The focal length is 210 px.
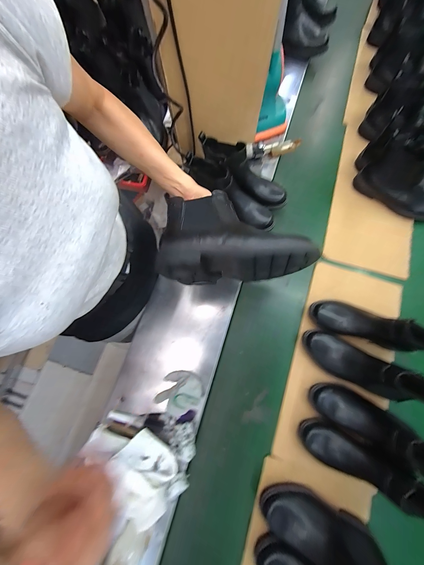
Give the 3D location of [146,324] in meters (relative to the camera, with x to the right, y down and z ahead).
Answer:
(-0.174, 0.110, 0.591)

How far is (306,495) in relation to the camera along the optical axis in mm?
488

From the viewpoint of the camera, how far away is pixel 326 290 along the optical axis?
57.6 cm

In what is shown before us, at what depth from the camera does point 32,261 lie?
21.4 cm

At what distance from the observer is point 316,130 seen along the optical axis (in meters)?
0.716

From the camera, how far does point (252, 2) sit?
0.357 meters

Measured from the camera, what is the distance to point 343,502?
1.580 feet

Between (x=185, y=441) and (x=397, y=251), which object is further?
(x=397, y=251)

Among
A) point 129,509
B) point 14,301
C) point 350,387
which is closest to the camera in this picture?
point 14,301

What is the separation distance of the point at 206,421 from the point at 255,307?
309 mm

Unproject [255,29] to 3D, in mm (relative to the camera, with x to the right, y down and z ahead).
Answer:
(89, -503, 395)

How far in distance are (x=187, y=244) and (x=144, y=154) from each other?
0.200 m

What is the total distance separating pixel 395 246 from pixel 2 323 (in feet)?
3.020

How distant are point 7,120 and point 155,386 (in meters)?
0.540

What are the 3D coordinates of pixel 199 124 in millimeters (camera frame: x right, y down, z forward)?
(-35, -496, 647)

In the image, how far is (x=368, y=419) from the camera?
0.462 metres

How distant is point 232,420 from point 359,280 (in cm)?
50.9

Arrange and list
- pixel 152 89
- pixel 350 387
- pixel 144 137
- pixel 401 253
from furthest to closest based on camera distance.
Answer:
pixel 152 89 → pixel 401 253 → pixel 350 387 → pixel 144 137

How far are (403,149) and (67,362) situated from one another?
178.5cm

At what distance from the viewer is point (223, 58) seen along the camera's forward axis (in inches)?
18.47

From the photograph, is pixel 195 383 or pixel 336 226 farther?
pixel 336 226

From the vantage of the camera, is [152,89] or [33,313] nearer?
[33,313]

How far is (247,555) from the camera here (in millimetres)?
494
